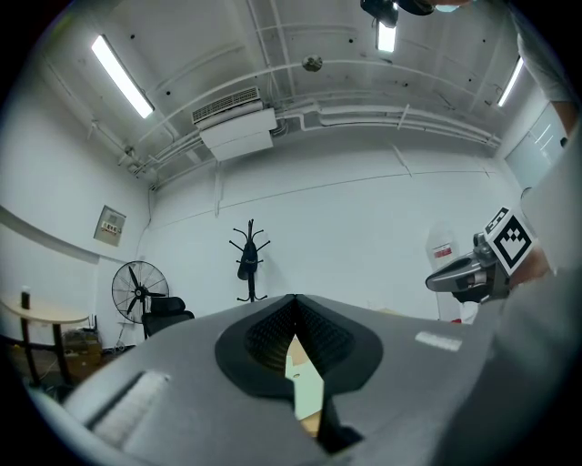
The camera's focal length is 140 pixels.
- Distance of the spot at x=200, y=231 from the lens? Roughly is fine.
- Close to 155 cm.
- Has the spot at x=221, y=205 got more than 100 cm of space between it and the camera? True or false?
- true
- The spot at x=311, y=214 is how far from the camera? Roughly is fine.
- I'd estimate 141 cm.
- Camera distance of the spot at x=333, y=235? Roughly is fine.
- Estimated at 129 cm.
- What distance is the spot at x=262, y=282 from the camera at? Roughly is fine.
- That's 124 cm.
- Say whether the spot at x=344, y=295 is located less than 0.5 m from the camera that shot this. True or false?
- false
